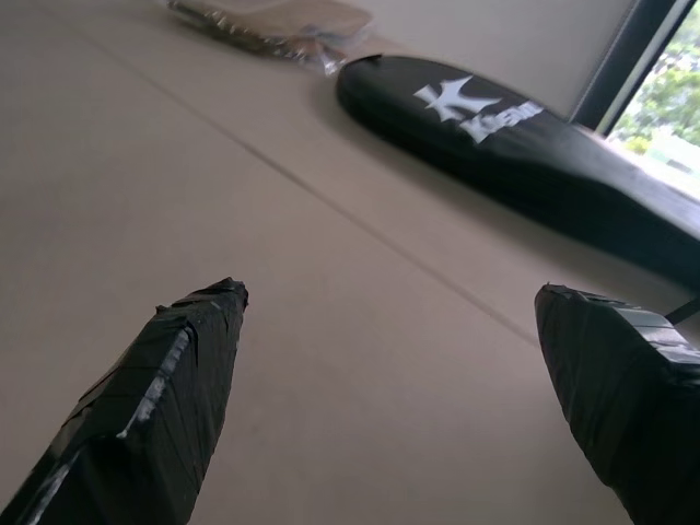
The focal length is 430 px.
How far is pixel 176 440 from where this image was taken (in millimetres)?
65

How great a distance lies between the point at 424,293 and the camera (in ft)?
0.79

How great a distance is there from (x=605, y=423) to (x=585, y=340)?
15 mm

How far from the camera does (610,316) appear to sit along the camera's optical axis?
0.07 meters

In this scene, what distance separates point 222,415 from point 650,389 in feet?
0.25

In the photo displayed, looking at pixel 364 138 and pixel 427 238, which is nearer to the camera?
pixel 427 238

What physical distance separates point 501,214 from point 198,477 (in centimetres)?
28.9

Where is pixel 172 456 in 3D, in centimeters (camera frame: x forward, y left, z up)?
(6.3, 2.6, -2.9)

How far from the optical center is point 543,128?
395 mm

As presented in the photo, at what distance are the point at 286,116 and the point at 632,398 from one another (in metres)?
0.35

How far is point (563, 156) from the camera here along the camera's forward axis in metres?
0.34

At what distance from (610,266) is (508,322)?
12.8 centimetres

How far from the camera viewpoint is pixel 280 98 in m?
0.39

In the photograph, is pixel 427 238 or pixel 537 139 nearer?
pixel 427 238

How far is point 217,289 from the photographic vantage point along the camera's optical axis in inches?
3.82

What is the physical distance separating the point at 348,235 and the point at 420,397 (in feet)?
0.38

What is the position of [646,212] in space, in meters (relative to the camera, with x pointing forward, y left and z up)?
(0.301, -0.212, 0.035)

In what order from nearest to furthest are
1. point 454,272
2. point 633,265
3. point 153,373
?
1. point 153,373
2. point 454,272
3. point 633,265

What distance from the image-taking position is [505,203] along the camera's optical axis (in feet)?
1.08

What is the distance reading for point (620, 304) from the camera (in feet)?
0.25

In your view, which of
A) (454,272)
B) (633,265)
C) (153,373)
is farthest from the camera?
(633,265)

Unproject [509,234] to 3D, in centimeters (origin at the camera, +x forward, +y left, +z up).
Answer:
(29.7, -11.3, 1.9)

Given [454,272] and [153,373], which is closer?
[153,373]
